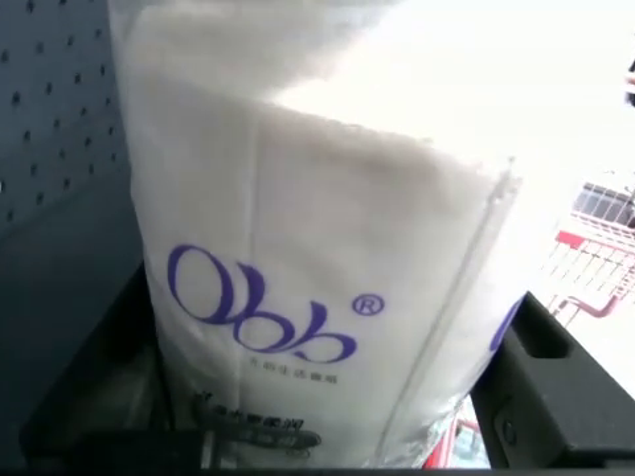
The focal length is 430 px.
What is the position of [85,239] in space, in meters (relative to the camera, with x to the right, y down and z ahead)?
(-0.164, 0.002, 0.295)

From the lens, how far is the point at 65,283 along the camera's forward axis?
0.27m

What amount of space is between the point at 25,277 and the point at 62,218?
5.6 centimetres

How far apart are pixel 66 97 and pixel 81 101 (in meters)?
0.01

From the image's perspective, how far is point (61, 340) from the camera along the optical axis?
0.24m

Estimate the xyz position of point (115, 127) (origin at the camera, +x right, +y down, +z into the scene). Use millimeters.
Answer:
(-163, -90, 340)

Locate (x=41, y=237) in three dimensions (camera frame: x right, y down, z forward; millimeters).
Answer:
(-191, 0, 286)

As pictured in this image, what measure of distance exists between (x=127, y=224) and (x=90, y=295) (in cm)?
6.9

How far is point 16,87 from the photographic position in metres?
0.26

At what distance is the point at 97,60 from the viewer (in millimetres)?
308

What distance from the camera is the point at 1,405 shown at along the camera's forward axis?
204 millimetres

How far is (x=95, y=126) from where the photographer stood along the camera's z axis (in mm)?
322

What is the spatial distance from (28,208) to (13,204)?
11mm

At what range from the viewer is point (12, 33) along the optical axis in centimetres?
24.7

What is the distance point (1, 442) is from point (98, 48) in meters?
0.26

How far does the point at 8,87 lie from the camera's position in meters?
0.25

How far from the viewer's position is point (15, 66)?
0.828ft

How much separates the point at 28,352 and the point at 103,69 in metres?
0.21
